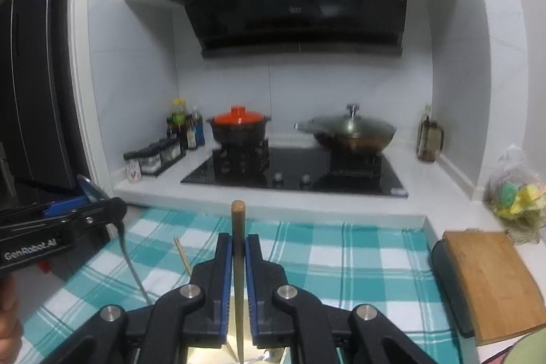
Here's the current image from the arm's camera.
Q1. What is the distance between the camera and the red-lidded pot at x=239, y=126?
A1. 88.1 centimetres

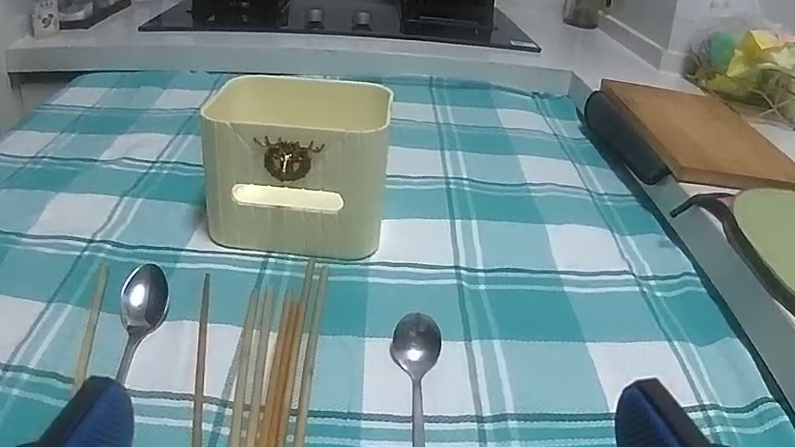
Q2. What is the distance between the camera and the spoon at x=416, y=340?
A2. 40.5 centimetres

